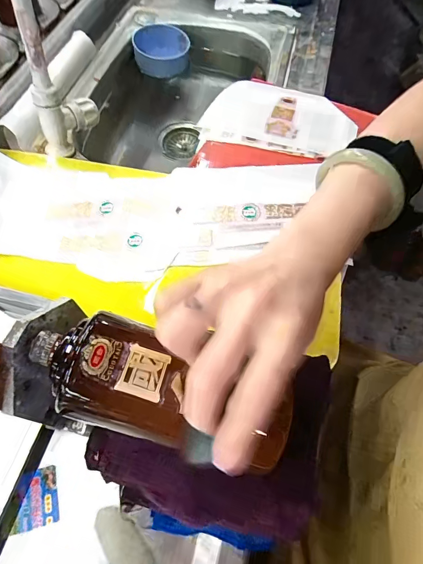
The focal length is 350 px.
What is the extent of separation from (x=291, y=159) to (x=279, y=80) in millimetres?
204

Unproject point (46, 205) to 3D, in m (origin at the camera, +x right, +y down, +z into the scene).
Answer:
(-0.215, -0.100, 0.448)

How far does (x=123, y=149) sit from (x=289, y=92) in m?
0.31

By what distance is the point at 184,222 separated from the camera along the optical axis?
0.44 m

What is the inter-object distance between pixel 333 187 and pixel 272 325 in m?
0.15

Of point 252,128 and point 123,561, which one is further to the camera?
point 252,128

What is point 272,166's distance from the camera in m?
0.49

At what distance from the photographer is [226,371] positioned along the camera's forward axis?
0.18m

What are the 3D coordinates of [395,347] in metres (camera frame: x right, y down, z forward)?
(0.558, 0.200, 1.053)

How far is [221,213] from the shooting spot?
0.44 m

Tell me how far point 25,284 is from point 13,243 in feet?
0.23

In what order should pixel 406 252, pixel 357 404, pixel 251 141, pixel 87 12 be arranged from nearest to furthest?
1. pixel 357 404
2. pixel 251 141
3. pixel 87 12
4. pixel 406 252

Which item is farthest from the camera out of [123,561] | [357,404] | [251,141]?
[251,141]

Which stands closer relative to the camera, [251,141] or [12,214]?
[12,214]

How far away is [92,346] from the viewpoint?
0.754 feet

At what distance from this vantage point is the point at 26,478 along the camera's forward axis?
12.39 inches

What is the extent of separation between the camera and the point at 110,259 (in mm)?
416

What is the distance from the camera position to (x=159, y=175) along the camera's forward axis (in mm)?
484

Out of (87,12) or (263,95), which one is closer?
(263,95)

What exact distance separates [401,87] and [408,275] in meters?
1.35

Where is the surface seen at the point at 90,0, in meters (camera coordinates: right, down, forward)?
(-0.232, -0.541, 0.659)

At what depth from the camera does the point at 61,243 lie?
0.42m

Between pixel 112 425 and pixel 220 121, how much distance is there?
46.3 centimetres
